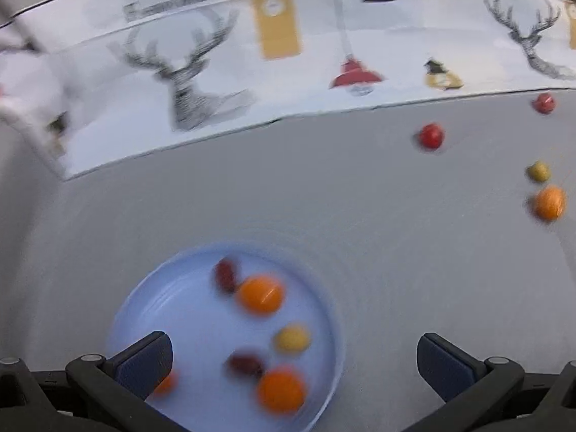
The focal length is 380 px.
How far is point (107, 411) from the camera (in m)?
0.068
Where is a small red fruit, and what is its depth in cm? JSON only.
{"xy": [430, 138], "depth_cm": 41.9}
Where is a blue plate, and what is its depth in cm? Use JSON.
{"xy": [177, 300], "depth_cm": 32.9}
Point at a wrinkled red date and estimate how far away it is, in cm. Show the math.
Pixel: (225, 268)
Edge pixels: (223, 259), (227, 293)
Span in the image = sqrt((227 - 223)^2 + (293 - 259)^2) = 34 px
Real span: about 3.2 cm
Depth = focal length * real span / span in the image = 380 * 3.2 / 34 = 35.8 cm
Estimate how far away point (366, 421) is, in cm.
26.6
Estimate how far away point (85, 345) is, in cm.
31.4
